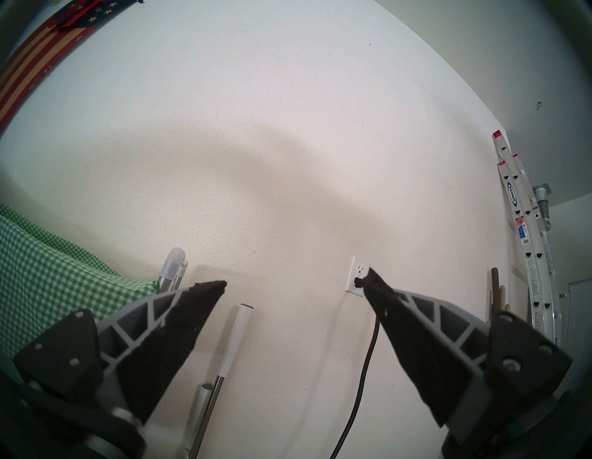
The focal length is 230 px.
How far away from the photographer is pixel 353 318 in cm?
64.1

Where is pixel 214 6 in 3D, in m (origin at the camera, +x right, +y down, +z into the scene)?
(-0.308, -0.854, 0.718)

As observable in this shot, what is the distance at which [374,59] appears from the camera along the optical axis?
103.5 cm

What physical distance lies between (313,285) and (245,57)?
78.3cm

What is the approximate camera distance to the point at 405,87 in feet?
3.569

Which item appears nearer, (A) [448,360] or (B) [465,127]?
(A) [448,360]

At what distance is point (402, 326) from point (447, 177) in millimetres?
1221

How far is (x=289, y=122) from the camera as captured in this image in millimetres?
716

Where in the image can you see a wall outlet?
[358,272]

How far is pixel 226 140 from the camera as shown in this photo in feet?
2.012

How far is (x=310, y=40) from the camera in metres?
0.875

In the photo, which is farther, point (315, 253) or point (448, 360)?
point (315, 253)

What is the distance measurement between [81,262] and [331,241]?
1.957 feet

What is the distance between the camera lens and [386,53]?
3.656 ft

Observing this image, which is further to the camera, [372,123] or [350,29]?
[350,29]

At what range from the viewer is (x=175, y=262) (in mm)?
227

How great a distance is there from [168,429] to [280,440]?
0.273 m

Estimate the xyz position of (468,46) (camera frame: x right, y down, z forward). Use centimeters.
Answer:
(134.4, -136.7, 131.6)
